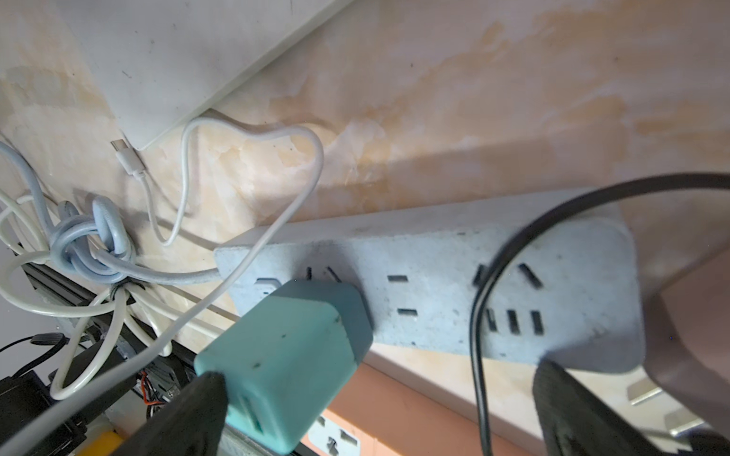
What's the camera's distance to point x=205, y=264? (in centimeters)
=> 22.9 cm.
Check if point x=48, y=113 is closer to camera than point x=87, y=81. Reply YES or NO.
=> NO.
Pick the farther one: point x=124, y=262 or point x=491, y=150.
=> Point x=124, y=262.
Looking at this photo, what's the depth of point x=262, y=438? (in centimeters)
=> 9.7 cm.
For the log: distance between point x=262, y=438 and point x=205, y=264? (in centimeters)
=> 15.8 cm.
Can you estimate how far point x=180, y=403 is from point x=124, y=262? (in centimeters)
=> 20.1 cm.
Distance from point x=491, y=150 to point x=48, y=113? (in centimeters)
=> 32.3 cm.
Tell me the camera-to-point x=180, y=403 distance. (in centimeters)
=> 8.3 cm.
